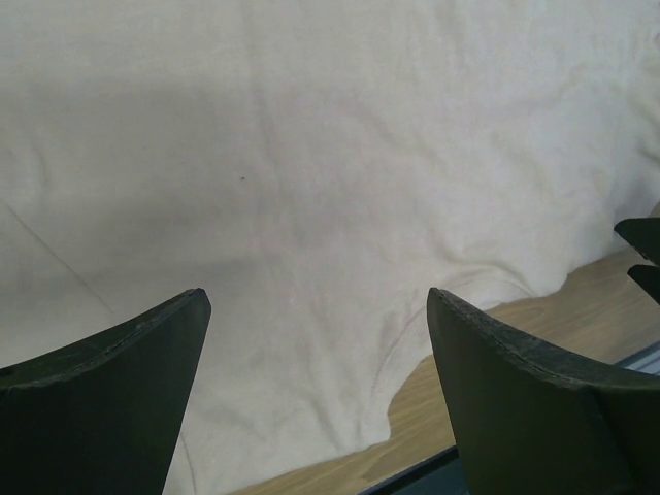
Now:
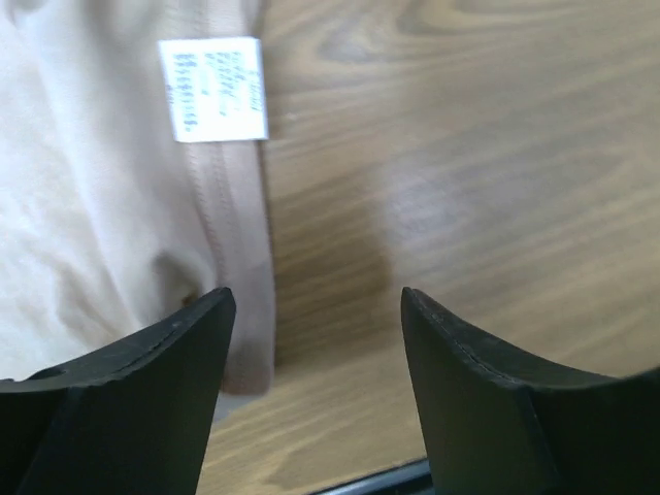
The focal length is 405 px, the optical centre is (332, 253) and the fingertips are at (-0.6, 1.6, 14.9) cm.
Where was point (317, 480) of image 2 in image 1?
[384, 474]
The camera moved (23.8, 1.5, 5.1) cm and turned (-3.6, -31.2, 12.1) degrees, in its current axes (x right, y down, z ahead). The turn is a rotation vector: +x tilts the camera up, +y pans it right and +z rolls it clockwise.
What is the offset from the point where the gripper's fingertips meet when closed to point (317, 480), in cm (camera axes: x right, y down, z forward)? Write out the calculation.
In image 1: (384, 474)
Lens distortion: small
Without the rotation = (384, 474) rotated by (3.6, 31.2, -12.1) degrees = (708, 455)
Shift in x = 708 - 317 = 391 px
Pixels from centre = 708 - 332 = 376 px
Depth = (focal length × move right - pixels from centre × move ahead) / shift = (405 × 23.8 - 376 × 5.1) / 391 = (9639 - 1917.6) / 391 = 7721.4 / 391 = 19.7 cm
Right of the camera = (x - centre x) × depth / focal length = (317 - 332) × 19.7 / 405 = -0.7 cm
Down from the camera = (y - centre y) × depth / focal length = (480 - 253) × 19.7 / 405 = 11.0 cm
Offset = (right, down, depth) - fingertips = (-0.7, 11.0, 19.7) - (-0.6, 1.6, 14.9) = (-0.1, 9.4, 4.8) cm
Is that point where the fingertips would close? no
